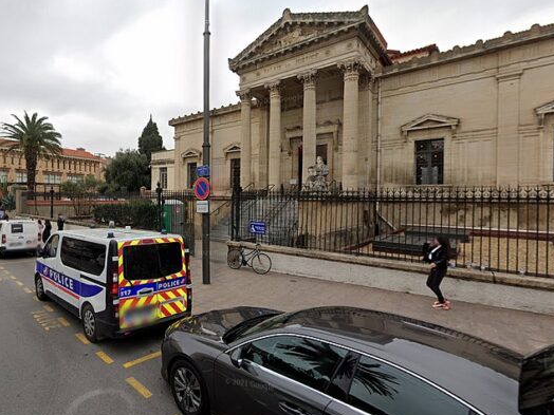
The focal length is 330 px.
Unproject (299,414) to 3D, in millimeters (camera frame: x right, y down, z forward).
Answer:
(159, 1574, 2502)

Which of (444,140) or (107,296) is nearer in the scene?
(107,296)

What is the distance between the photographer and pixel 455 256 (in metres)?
9.15

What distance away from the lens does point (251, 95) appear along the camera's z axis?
65.3ft

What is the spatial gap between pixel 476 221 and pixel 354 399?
1512 centimetres

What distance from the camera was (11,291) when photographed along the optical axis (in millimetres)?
7924

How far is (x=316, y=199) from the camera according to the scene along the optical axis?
10299 mm

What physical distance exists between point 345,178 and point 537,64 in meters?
9.19

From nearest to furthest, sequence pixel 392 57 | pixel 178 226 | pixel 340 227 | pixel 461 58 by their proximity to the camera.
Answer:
1. pixel 340 227
2. pixel 178 226
3. pixel 461 58
4. pixel 392 57

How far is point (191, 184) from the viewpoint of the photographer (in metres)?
27.0

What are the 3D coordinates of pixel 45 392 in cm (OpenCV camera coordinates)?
(-280, 223, 371)

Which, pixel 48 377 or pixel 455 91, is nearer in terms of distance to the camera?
pixel 48 377

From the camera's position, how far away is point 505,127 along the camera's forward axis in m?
15.5

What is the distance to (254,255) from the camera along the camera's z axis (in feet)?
34.8

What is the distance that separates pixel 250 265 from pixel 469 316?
614 centimetres

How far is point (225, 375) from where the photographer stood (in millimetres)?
3077

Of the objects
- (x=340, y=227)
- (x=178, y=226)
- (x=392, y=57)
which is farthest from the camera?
(x=392, y=57)

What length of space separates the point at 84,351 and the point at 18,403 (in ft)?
4.45

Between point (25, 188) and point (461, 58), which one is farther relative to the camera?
point (25, 188)

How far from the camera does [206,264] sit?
29.1 feet

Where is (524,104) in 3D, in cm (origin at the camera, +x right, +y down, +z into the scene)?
(1067, -451, 1522)

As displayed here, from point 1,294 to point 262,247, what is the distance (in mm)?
7191

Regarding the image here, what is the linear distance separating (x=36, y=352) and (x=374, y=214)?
36.6 ft
